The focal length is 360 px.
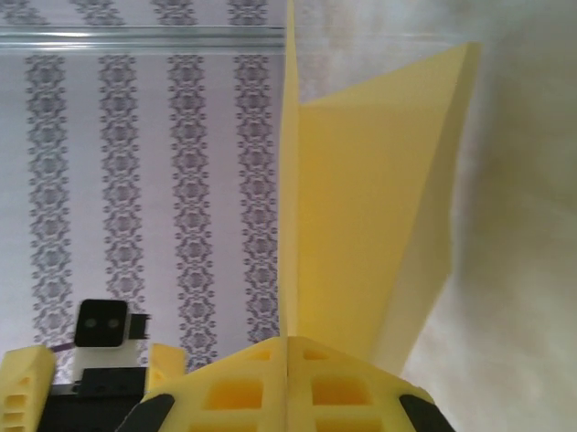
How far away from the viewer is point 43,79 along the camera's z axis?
67.5 centimetres

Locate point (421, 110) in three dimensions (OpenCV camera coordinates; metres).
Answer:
(0.062, -0.049, 0.167)

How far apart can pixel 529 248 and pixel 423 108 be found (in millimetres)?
80

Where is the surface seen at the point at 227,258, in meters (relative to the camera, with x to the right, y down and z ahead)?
(-0.120, 0.082, 0.704)

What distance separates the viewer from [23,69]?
0.67 m

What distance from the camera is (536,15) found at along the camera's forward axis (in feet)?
0.37

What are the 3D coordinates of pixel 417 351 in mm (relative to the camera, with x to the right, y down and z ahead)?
(73, 77, 203)

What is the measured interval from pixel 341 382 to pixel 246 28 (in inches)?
29.28

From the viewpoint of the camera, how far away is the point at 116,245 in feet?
2.23

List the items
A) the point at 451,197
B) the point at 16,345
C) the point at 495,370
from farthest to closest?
the point at 16,345 > the point at 451,197 > the point at 495,370

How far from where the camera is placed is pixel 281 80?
727 millimetres

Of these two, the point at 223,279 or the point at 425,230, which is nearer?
the point at 425,230

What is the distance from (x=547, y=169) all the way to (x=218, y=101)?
0.68 m

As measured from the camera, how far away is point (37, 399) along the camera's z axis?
220mm

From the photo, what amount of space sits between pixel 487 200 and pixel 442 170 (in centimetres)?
2.9

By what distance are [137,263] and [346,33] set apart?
0.56 meters

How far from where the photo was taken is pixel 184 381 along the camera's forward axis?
0.07 metres

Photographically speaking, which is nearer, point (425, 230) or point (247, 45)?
point (425, 230)

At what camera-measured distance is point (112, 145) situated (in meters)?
0.69

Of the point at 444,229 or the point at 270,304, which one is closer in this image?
the point at 444,229

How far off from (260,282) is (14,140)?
534 millimetres

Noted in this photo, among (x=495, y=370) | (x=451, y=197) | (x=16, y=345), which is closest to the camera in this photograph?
(x=495, y=370)

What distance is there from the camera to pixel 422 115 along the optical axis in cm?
16.7
